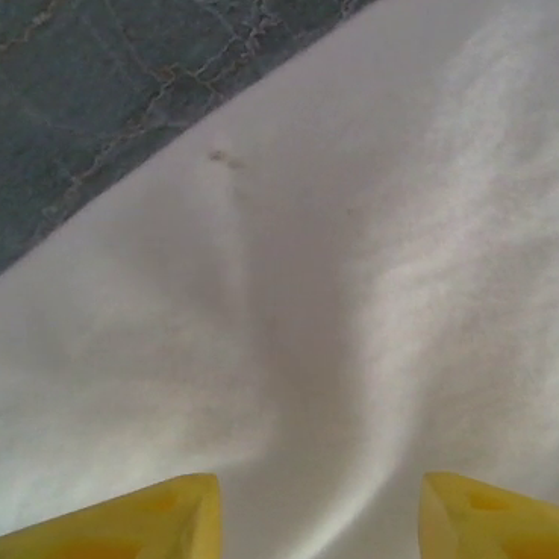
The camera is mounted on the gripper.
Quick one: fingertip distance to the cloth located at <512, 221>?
5.8 cm
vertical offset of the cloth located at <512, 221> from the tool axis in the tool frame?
up 3.5 cm
